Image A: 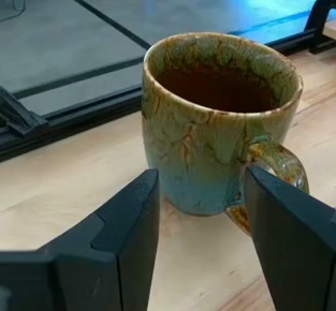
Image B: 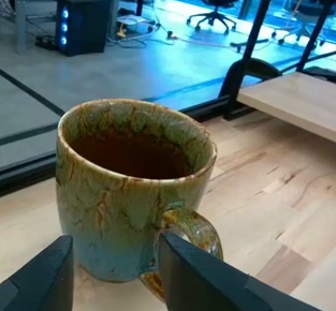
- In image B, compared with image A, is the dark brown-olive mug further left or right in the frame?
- Left
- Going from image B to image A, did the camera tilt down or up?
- Down
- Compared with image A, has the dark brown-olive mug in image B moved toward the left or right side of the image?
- Left
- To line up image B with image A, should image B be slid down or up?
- Up
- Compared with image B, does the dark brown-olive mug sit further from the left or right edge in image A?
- Left
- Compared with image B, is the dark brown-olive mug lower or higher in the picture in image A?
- Higher
